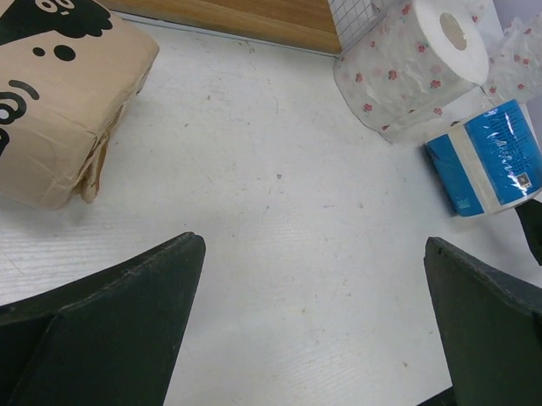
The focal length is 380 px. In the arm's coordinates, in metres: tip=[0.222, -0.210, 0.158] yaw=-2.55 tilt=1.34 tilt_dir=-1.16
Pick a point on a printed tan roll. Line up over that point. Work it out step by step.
Printed tan roll: at (54, 60)
Spot straight below the gripper: (185, 290)
Gap right in the image ≈ -0.101 m
Gap up in the image ≈ 0.072 m
Image right, in the arm's axes = (cos(yaw), sin(yaw)) = (cos(-2.55), sin(-2.55)) = (-0.830, -0.558)
Image up, in the arm's axes = (-sin(yaw), cos(yaw)) = (0.558, -0.830)
Move = gap right × image right + gap up × image up = -0.101 × (-0.830, -0.558) + 0.072 × (0.558, -0.830) = (0.124, -0.003) m
New position = tip + move = (0.222, -0.210) + (0.124, -0.003) = (0.346, -0.213) m
Distance to move = √(0.124² + (-0.003)²) = 0.124 m
Already lined up (within 0.02 m)? 0.124 ≥ 0.02, so no
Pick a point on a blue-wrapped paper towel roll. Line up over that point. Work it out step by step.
Blue-wrapped paper towel roll: at (488, 160)
Spot straight below the gripper: (185, 290)
Gap right in the image ≈ 0.262 m
Gap up in the image ≈ 0.152 m
Image right, in the arm's axes = (cos(yaw), sin(yaw)) = (cos(-2.55), sin(-2.55)) = (-0.830, -0.558)
Image up, in the arm's axes = (-sin(yaw), cos(yaw)) = (0.558, -0.830)
Move = gap right × image right + gap up × image up = 0.262 × (-0.830, -0.558) + 0.152 × (0.558, -0.830) = (-0.133, -0.272) m
New position = tip + move = (0.222, -0.210) + (-0.133, -0.272) = (0.089, -0.482) m
Distance to move = √((-0.133)² + (-0.272)²) = 0.303 m
Already lined up (within 0.02 m)? 0.303 ≥ 0.02, so no
